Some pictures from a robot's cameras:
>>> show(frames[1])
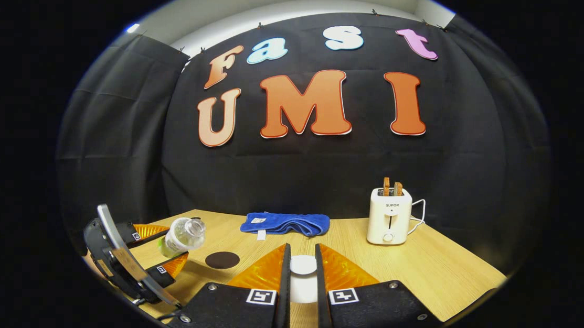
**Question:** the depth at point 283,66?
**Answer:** 26.1 inches, roughly.

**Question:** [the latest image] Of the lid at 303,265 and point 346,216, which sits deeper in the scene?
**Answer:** I'd go with point 346,216.

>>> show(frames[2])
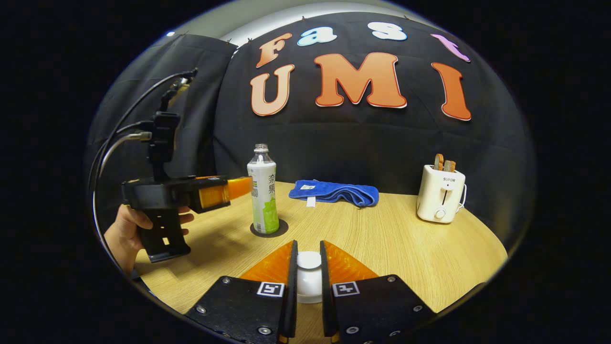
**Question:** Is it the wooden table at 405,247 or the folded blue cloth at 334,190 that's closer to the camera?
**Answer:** I'd say the wooden table.

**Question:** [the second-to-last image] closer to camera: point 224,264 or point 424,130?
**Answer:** Point 224,264, I think.

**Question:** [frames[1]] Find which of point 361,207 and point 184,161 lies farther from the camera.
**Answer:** Point 184,161, by depth.

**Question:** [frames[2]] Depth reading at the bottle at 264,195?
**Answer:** About 11.6 inches.

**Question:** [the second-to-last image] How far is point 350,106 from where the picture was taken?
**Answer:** It's 22.0 inches away.

